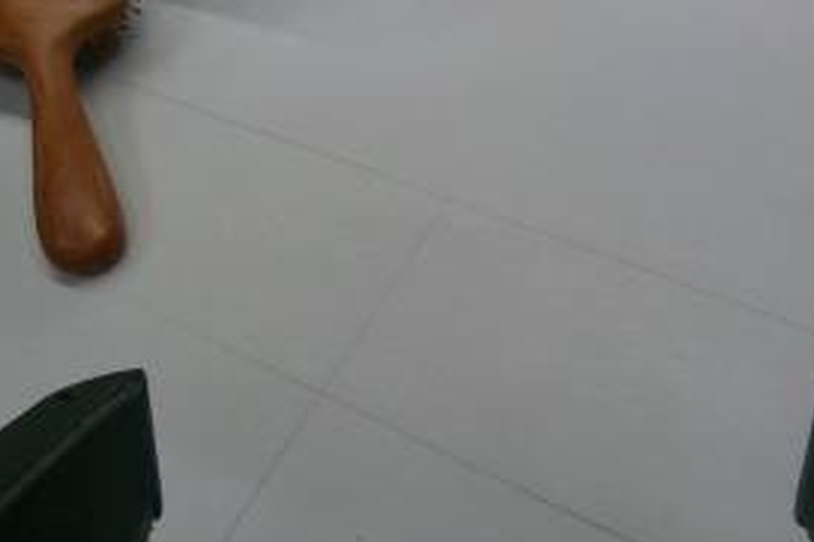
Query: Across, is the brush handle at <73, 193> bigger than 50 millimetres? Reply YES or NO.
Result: NO.
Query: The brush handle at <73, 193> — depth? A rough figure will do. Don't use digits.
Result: Two hundred thirty-three millimetres.
